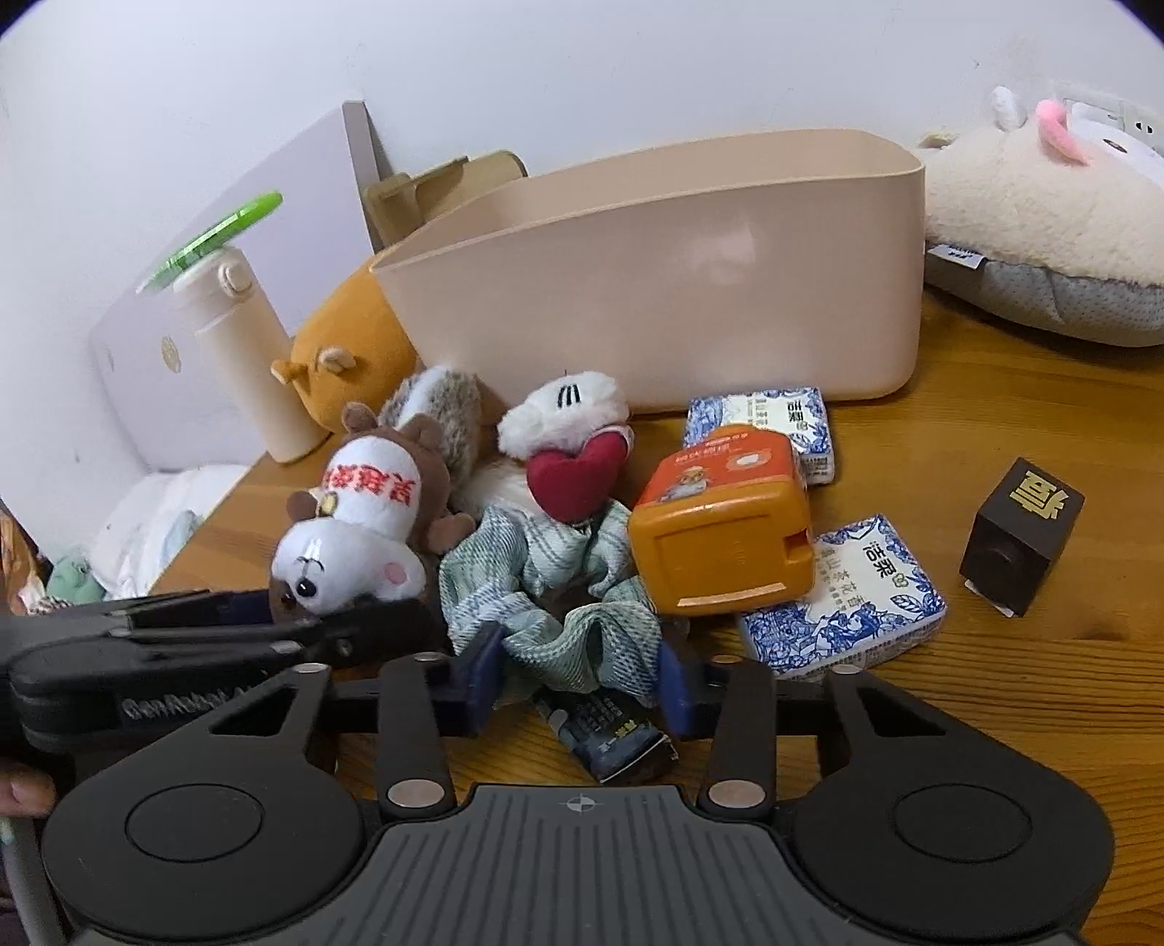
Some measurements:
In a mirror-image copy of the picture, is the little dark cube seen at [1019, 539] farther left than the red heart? yes
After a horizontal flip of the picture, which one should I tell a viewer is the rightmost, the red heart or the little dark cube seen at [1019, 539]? the red heart
